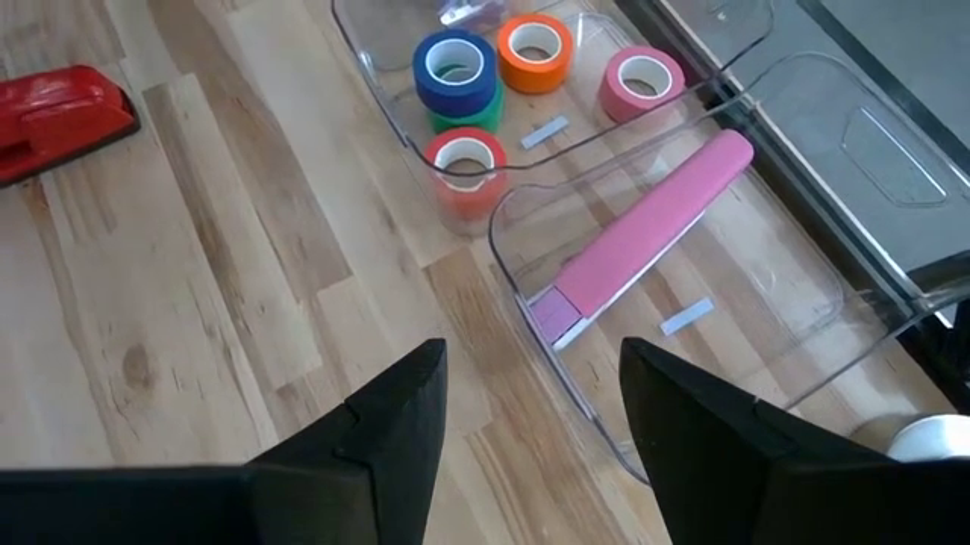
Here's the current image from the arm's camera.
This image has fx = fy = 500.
For this image, determine the depth of the blue roll at column 452, row 50. Reply in plain English.
The distance between the lens and the blue roll at column 452, row 50 is 36.4 cm.
Along whichever side is longest, how long is the pink stapler at column 611, row 264? Reply in plain English.
The overall length of the pink stapler at column 611, row 264 works out to 17.3 cm.
What depth would a depth sensor at the camera report for the green roll at column 487, row 120? Reply in plain English.
The distance from the camera to the green roll at column 487, row 120 is 38.0 cm.
Which of the two, the red stapler at column 68, row 112 or the pink stapler at column 611, row 264, is further from the camera? Reply in plain English.
Between the red stapler at column 68, row 112 and the pink stapler at column 611, row 264, the one lying at greater depth is the red stapler.
Planning a pinch grasp: is the blue roll at column 452, row 50 narrower than the 2.4 cm finger gap? (yes/no)
no
